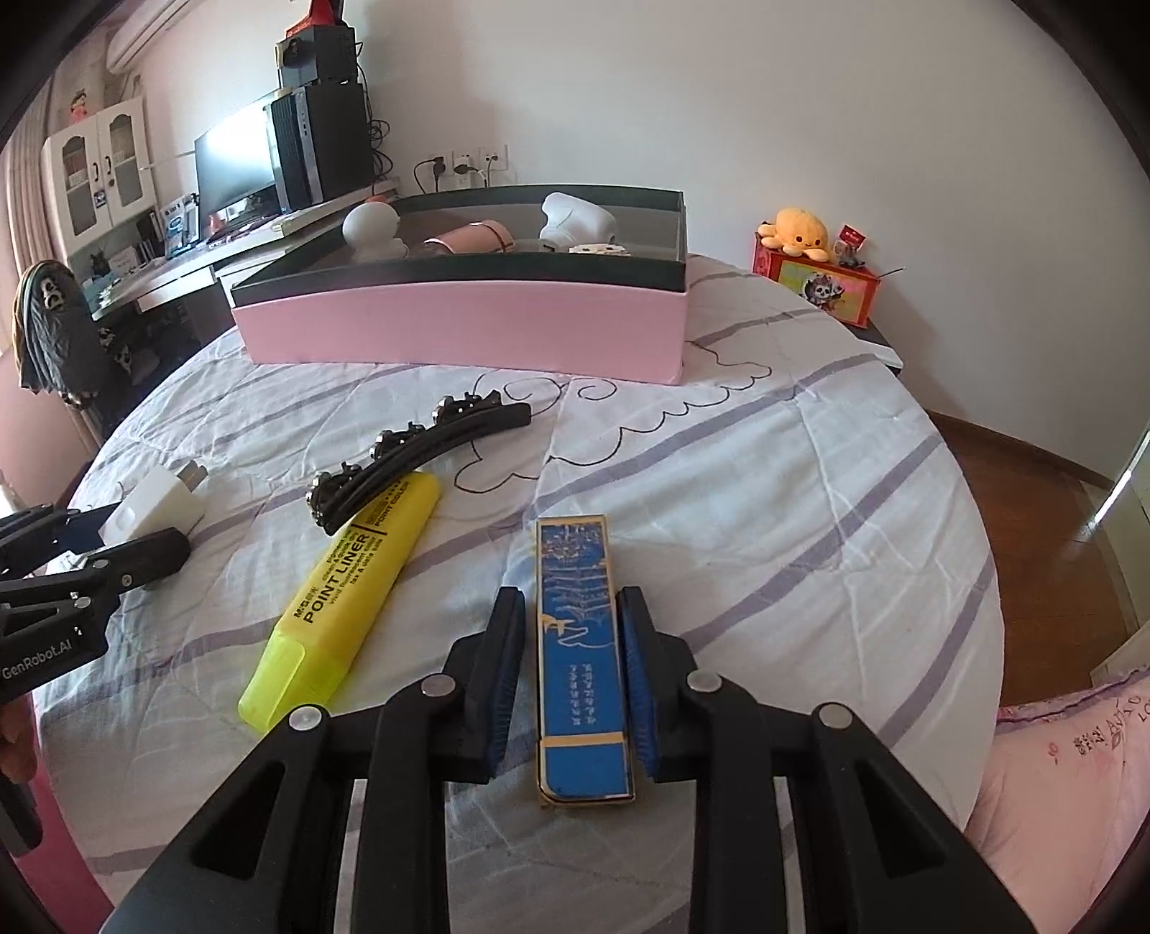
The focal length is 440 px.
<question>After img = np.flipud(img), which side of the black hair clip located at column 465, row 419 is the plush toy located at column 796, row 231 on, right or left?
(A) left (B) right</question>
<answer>(B)</answer>
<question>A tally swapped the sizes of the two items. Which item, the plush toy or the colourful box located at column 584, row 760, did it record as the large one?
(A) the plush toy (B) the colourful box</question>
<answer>(B)</answer>
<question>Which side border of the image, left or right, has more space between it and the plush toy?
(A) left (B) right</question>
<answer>(A)</answer>
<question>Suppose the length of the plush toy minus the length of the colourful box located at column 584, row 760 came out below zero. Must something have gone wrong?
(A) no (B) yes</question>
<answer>(B)</answer>
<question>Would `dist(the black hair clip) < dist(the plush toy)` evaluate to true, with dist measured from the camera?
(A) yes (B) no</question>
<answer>(A)</answer>
